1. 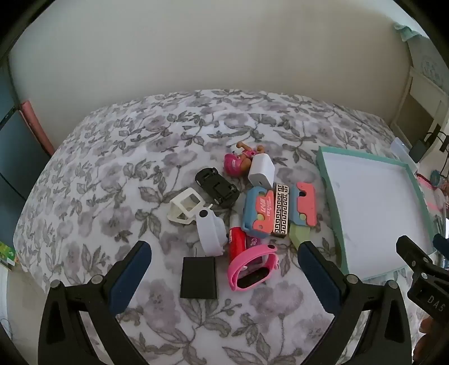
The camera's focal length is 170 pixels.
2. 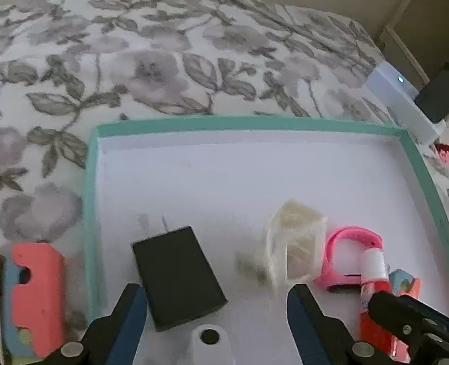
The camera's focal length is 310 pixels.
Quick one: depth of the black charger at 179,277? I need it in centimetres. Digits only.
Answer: 15.5
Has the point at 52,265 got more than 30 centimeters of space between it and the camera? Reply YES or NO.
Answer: NO
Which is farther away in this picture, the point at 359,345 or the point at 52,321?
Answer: point at 52,321
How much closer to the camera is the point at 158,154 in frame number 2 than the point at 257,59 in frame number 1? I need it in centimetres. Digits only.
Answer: 17.7
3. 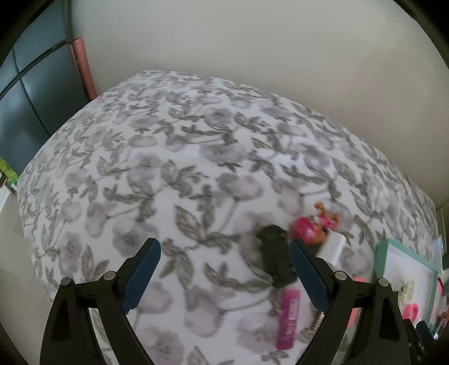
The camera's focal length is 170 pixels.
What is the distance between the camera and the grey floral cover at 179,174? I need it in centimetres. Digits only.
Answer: 25.0
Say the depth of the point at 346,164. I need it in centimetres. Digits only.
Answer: 27.5
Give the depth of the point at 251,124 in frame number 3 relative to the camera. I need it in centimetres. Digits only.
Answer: 31.8
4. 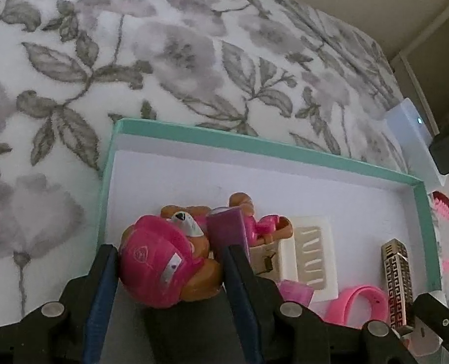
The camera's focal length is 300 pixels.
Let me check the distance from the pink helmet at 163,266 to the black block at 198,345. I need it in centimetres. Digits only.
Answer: 4.7
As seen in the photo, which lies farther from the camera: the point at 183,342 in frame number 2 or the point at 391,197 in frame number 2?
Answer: point at 391,197 in frame number 2
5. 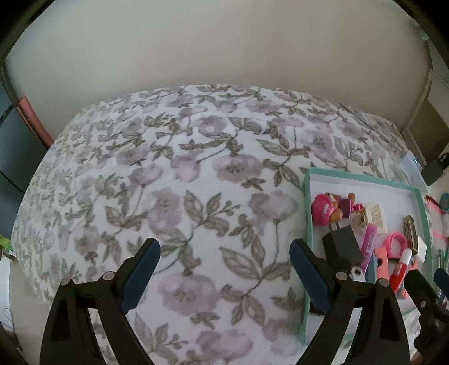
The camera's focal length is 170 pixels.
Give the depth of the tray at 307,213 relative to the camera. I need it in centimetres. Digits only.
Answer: 19.8
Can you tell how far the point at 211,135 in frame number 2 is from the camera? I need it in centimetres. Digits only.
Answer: 22.8
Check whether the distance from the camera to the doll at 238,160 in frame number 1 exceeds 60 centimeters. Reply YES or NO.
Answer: NO
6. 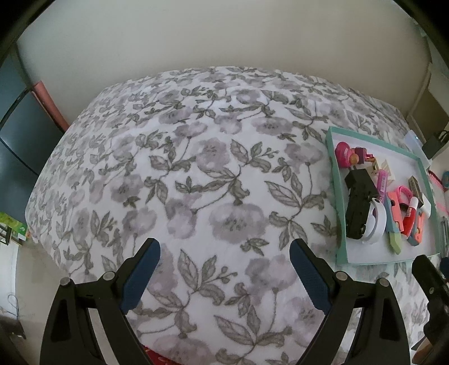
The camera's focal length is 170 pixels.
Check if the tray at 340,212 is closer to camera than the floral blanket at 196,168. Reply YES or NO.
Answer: YES
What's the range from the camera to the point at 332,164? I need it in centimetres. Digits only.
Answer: 23.3
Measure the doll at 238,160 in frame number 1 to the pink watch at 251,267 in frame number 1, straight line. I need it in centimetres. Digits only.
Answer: 14.9
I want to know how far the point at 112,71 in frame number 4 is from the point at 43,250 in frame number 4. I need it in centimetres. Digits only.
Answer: 12.4
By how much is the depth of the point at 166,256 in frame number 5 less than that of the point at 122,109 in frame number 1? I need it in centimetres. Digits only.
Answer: 29.0
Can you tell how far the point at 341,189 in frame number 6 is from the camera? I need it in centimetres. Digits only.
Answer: 19.0
